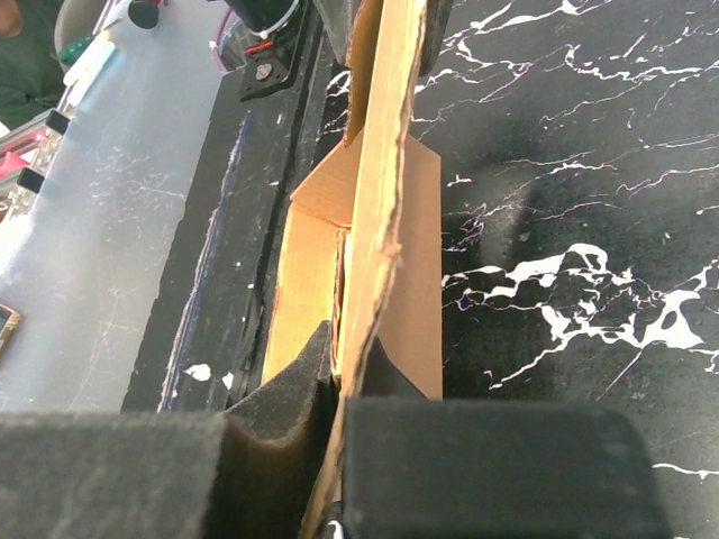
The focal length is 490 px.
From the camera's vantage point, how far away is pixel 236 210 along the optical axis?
0.44 m

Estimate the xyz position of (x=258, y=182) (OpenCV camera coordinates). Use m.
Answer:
(-0.089, -0.078, 0.437)

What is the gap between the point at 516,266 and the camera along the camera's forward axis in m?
0.27

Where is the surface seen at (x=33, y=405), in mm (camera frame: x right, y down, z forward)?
(-325, 136, 486)

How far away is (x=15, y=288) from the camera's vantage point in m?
0.63

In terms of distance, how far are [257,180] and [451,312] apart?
0.787 feet

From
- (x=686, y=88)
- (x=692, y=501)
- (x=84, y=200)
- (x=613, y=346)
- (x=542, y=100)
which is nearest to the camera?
(x=692, y=501)

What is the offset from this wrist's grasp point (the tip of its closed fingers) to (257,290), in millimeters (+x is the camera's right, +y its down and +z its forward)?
(-75, -3, 236)

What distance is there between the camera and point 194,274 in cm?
42.8

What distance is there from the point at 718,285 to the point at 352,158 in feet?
0.62

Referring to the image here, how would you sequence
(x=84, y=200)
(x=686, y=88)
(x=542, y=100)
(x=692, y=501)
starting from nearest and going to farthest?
(x=692, y=501)
(x=686, y=88)
(x=542, y=100)
(x=84, y=200)

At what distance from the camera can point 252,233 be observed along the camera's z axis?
0.41 meters

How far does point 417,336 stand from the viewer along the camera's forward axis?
0.21 m

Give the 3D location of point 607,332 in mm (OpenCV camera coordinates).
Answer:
(118, 30, 229)

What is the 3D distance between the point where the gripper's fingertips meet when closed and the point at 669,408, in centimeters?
15.3

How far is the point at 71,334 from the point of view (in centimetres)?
50.4

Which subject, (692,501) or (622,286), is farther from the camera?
(622,286)

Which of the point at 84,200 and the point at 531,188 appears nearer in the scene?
the point at 531,188

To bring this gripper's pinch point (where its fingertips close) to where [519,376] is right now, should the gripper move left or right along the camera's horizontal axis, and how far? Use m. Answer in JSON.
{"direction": "right", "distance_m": 0.085}

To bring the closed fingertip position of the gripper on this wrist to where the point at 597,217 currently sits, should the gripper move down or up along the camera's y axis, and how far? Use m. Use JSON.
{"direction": "up", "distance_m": 0.047}

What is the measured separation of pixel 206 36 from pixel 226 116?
0.617 ft

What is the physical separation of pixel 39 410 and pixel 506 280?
0.46 meters

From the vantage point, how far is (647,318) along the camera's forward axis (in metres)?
0.22

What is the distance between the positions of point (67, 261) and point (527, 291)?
539 millimetres

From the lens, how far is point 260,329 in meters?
0.37

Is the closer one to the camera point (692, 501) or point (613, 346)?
point (692, 501)
